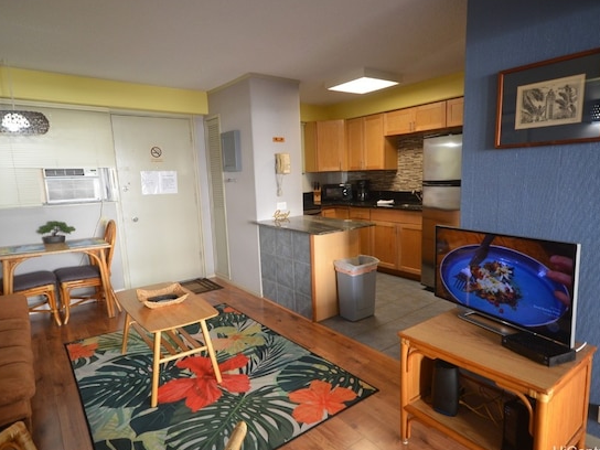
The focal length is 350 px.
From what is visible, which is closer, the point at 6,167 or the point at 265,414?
the point at 265,414

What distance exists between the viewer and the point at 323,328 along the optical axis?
10.5ft

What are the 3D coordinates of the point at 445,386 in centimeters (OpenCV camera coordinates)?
(71, 79, 173)

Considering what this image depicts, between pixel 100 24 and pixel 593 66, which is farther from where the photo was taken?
pixel 100 24

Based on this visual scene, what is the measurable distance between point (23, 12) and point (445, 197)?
154 inches

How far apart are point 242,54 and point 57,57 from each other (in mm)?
1622

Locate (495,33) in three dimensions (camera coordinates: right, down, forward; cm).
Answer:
(105, -103, 191)

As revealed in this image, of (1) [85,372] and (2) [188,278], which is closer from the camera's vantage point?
(1) [85,372]

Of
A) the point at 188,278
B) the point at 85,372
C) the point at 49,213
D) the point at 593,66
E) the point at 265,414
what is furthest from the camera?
the point at 188,278

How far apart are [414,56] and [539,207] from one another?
2.13m

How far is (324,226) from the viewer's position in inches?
136

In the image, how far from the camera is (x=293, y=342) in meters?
2.92

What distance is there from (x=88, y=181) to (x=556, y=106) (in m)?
4.23

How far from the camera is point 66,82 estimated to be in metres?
3.52

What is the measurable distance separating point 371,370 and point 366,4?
8.09ft

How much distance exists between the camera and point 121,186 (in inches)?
162

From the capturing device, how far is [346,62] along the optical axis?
3.41 meters

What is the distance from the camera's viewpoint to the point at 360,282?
10.6ft

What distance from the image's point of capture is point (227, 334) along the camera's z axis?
10.2 feet

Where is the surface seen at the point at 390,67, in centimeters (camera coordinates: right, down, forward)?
(94, -163, 364)

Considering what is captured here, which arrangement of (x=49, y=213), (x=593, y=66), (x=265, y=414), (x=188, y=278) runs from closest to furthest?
(x=593, y=66) → (x=265, y=414) → (x=49, y=213) → (x=188, y=278)

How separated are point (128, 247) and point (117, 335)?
1.42 metres

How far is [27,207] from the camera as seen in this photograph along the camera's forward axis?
3.55 meters
